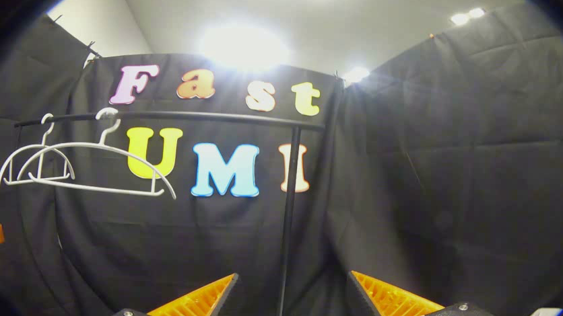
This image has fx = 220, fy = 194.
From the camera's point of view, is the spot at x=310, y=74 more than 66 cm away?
Yes
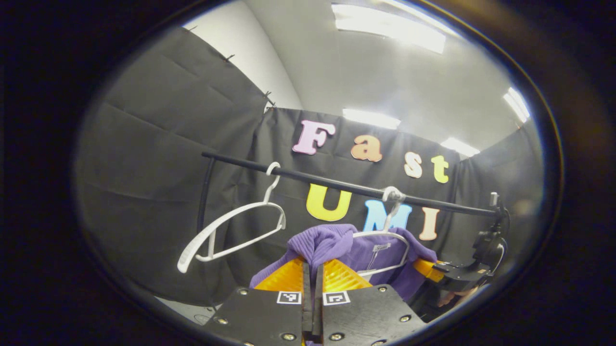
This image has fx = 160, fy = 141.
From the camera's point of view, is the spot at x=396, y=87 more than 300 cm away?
No
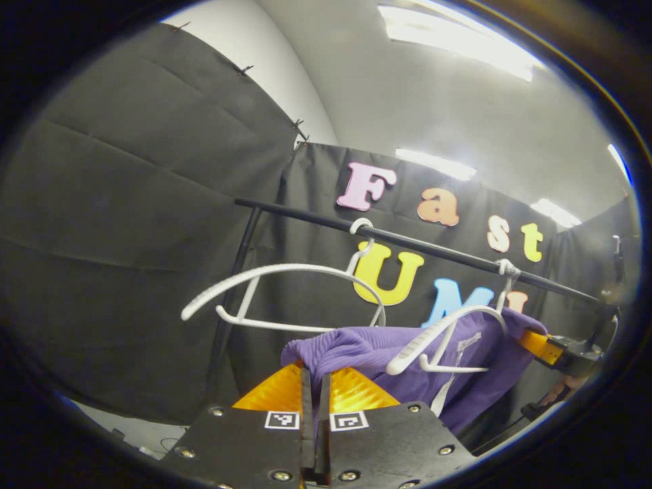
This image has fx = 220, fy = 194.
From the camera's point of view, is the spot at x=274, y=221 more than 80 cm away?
Yes
